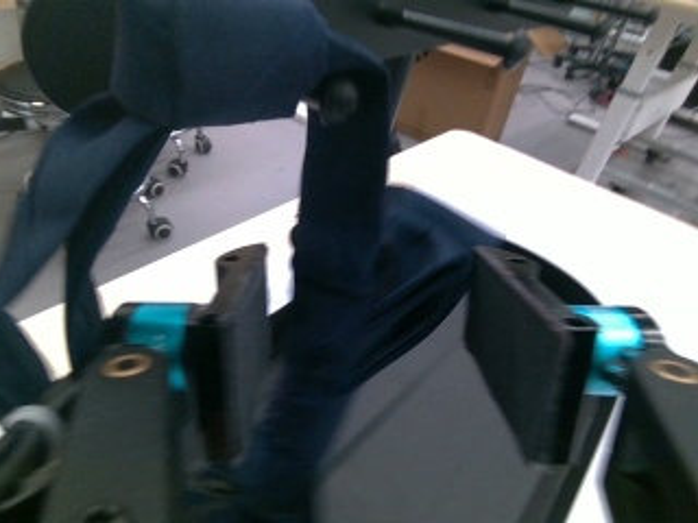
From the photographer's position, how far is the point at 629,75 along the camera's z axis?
1640mm

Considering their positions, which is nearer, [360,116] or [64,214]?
[64,214]

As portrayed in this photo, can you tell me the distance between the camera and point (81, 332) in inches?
3.01

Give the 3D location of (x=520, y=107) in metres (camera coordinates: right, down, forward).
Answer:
(0.923, -0.834, 2.610)

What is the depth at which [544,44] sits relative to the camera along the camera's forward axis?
5.649ft

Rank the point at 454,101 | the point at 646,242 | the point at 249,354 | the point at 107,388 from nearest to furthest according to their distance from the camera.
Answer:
the point at 107,388 < the point at 249,354 < the point at 646,242 < the point at 454,101

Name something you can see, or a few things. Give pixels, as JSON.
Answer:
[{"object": "dark blue cloth", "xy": [221, 53]}]

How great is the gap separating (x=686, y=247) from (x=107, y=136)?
1.625 feet

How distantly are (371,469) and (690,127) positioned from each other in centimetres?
318.0

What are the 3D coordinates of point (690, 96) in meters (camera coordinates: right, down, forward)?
(1.872, -0.906, 2.691)

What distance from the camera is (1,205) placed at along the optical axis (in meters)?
1.32

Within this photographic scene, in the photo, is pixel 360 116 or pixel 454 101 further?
pixel 454 101

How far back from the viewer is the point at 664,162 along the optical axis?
2229 millimetres

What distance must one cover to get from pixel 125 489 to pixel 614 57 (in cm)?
407.8

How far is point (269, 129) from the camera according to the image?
6.464ft

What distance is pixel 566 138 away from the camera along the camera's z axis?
92.53 inches

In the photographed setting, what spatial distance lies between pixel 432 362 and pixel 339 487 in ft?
0.31

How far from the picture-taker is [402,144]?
6.710 feet
